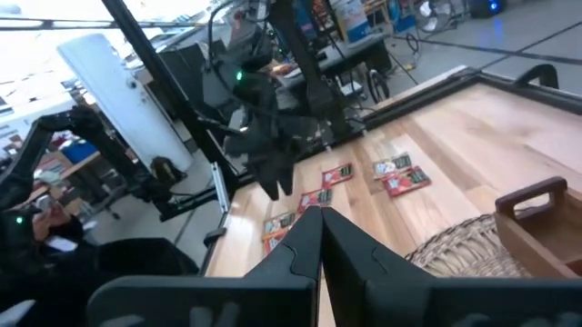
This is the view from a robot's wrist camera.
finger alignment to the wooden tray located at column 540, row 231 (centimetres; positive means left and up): [-26.8, -13.0]
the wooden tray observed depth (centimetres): 32.9
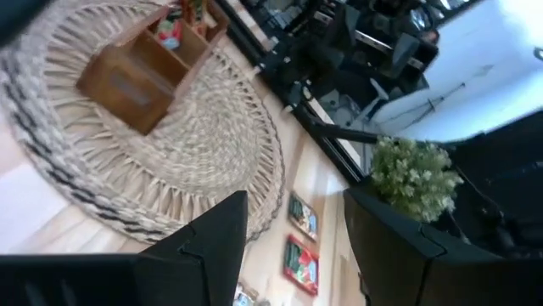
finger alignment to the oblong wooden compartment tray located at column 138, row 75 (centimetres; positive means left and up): [+13.5, +3.9]
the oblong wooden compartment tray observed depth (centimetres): 25.1
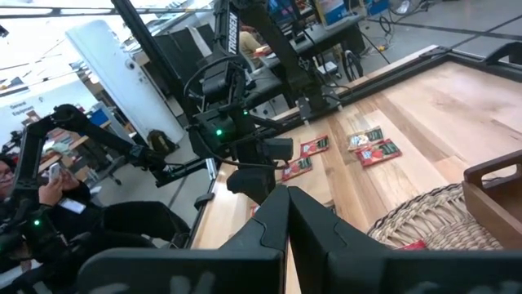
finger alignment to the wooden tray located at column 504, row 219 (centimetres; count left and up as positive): [-23.2, -10.3]
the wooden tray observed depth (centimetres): 26.4
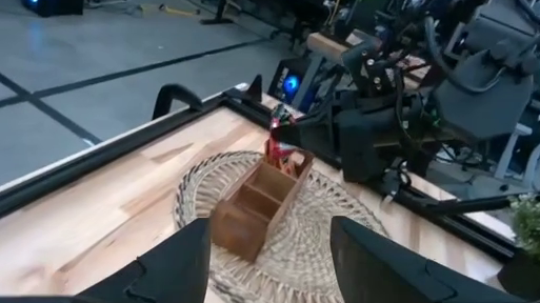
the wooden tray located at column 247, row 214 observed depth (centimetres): 43.2
